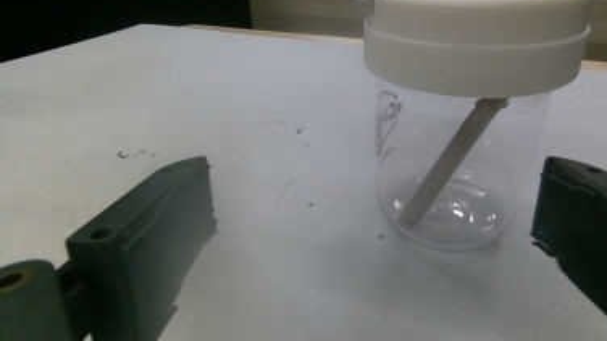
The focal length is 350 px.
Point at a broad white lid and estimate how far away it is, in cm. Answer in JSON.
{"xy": [478, 41], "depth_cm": 10.6}
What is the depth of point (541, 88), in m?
0.113
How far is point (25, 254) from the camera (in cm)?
17.8
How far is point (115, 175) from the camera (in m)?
0.235
